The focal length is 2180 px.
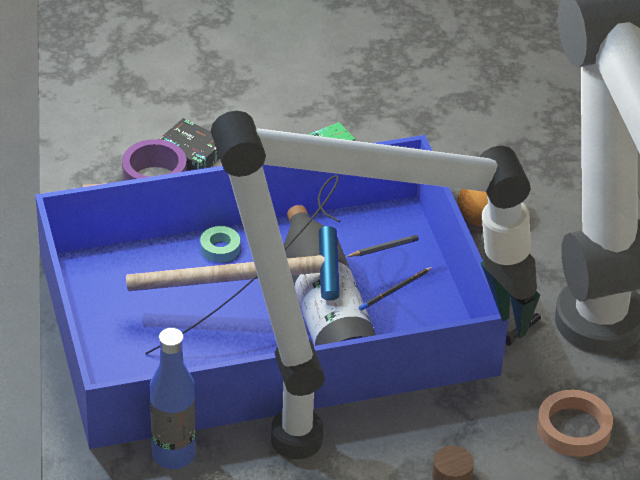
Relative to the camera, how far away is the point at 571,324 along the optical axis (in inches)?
124.51

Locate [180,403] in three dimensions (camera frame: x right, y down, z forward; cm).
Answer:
(-18.6, 21.8, 289.7)

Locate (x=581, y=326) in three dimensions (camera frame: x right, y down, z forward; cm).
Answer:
(37.9, 12.6, 316.0)

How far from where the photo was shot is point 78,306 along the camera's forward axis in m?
3.202

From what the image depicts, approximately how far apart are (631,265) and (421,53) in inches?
28.69

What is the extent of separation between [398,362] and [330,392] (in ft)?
0.343

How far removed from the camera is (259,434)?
9.962ft

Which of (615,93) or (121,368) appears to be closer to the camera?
(615,93)

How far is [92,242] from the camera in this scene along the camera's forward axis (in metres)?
3.286

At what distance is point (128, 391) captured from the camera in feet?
9.672

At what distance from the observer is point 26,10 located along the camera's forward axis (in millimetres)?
4941

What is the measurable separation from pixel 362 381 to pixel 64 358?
433mm

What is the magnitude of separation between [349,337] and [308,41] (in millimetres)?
785

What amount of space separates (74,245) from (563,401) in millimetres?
774

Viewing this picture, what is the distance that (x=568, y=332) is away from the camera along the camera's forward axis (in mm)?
3170

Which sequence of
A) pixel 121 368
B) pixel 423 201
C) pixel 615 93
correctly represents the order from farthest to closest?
pixel 423 201, pixel 121 368, pixel 615 93

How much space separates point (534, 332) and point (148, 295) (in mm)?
572

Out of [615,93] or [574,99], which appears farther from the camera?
[574,99]

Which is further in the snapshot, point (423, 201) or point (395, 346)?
point (423, 201)

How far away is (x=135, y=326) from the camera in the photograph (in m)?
3.176

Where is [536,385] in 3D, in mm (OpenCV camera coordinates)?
(310, 208, 3120)

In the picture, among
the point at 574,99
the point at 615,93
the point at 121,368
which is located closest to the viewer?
the point at 615,93

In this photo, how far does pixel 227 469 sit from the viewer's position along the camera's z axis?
298.8 cm
